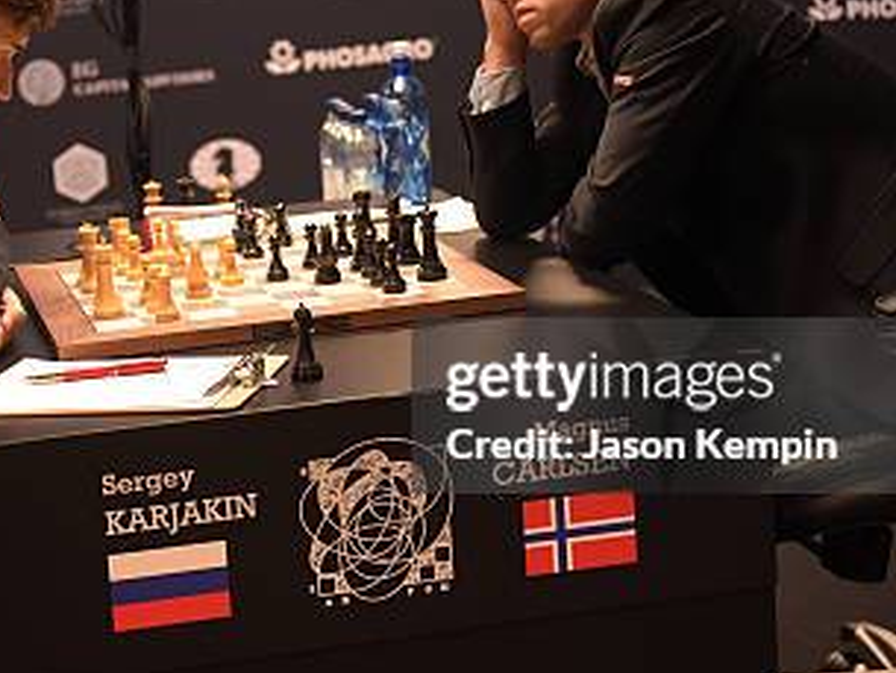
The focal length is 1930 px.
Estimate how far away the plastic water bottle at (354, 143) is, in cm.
333.4
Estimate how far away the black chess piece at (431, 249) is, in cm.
250.6
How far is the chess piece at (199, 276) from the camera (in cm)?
248.6
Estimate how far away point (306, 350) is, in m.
2.13
